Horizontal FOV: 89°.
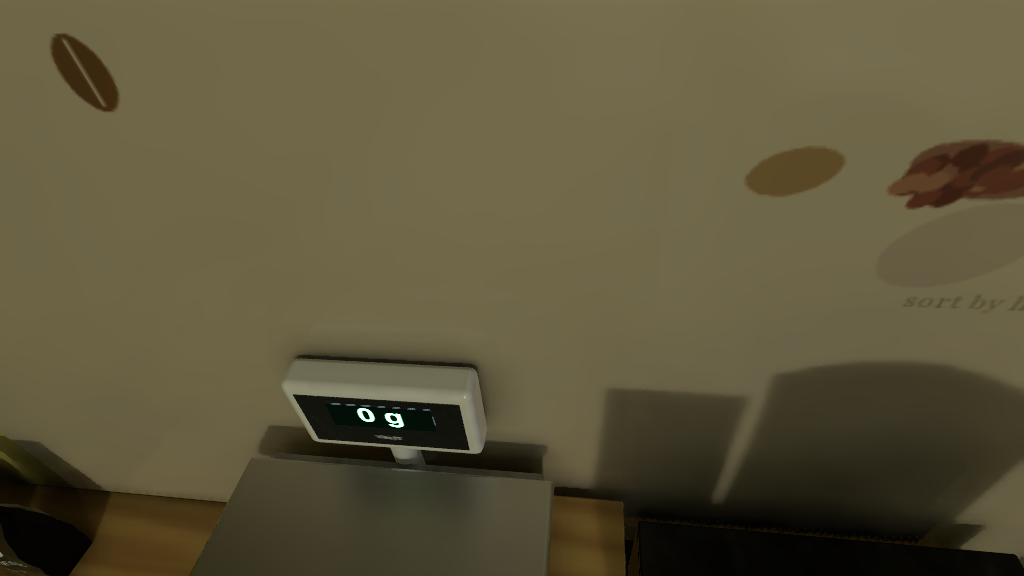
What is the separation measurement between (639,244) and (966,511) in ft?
1.66

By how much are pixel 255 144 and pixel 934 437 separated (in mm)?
612

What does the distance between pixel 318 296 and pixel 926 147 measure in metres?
0.43

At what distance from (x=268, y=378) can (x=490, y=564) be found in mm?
287

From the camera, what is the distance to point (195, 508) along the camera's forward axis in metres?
0.79

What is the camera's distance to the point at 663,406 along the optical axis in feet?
1.61

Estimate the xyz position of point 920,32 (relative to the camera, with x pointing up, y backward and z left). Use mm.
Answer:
(126, -258, -201)

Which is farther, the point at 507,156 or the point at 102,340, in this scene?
the point at 102,340

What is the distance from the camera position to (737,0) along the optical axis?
258 mm

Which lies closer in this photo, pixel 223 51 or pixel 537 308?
pixel 223 51

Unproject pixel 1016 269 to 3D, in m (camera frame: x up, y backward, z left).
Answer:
(0.012, -0.343, -0.331)

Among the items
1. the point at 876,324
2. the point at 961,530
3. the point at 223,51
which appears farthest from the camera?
the point at 961,530

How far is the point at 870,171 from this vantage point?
1.016ft

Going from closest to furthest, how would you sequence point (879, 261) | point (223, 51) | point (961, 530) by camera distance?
point (223, 51), point (879, 261), point (961, 530)

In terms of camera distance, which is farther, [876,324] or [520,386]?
[520,386]

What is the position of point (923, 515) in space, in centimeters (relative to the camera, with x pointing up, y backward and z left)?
(-24.6, -56.7, -44.6)

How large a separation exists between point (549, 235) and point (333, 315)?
0.21m

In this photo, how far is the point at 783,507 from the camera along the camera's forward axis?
0.59m

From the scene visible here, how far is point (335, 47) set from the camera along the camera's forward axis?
298mm

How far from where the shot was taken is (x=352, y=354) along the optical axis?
0.49 meters

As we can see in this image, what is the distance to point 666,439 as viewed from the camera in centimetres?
52.7

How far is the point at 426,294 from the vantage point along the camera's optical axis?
426mm

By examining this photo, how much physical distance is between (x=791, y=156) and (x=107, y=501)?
3.328ft
